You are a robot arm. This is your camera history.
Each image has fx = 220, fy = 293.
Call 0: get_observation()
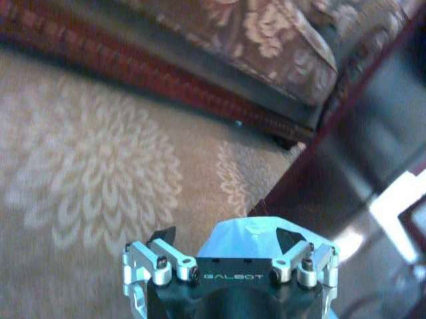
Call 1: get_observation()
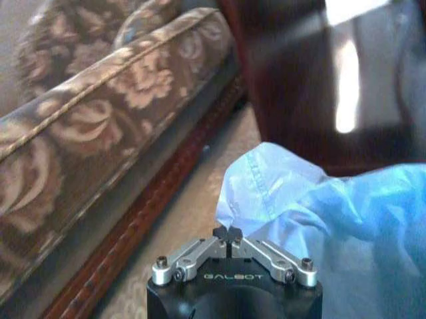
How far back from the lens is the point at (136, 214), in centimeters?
68.6 centimetres, roughly.
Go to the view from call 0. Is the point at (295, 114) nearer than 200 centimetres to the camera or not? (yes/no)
Yes
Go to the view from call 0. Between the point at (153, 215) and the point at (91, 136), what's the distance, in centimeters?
Roughly 23.1 centimetres in a straight line.
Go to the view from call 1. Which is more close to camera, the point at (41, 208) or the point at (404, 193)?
The point at (404, 193) is nearer the lens.
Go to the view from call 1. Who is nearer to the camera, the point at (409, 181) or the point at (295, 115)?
The point at (409, 181).
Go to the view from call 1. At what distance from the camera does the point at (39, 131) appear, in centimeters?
Approximately 45.8 centimetres.
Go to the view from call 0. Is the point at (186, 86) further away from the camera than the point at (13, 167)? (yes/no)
Yes
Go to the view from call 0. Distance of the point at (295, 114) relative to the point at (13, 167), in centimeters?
The distance is about 110.8 centimetres.
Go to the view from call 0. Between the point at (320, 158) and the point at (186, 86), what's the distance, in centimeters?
It's about 46.9 centimetres.
